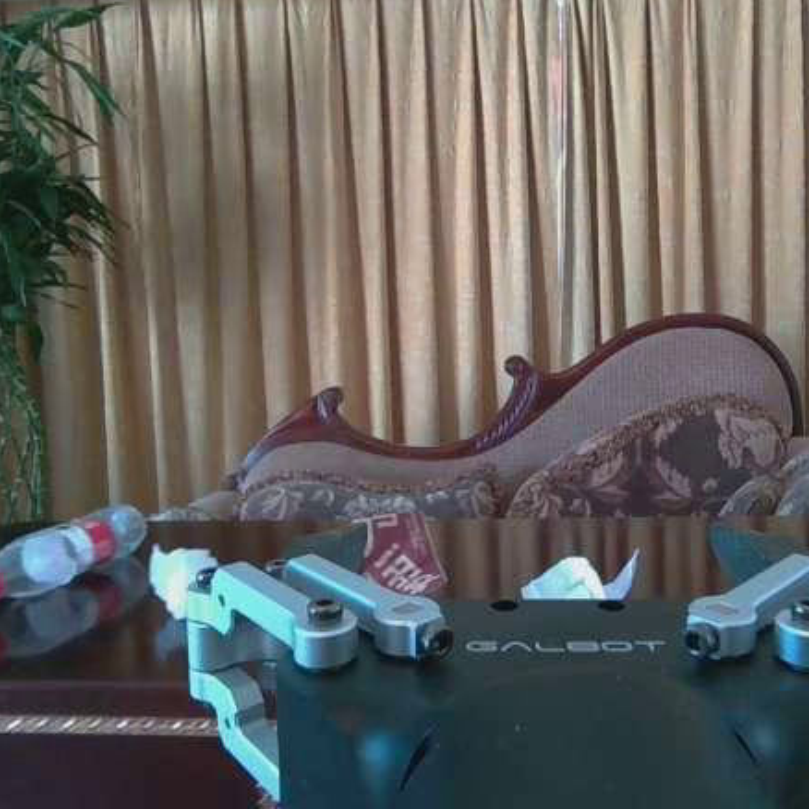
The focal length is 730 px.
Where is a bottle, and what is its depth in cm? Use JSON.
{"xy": [36, 564], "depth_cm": 70.7}
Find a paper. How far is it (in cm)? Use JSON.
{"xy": [573, 579], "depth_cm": 64.2}
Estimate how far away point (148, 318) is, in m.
2.76
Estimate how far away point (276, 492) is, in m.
1.92
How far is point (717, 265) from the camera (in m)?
2.65
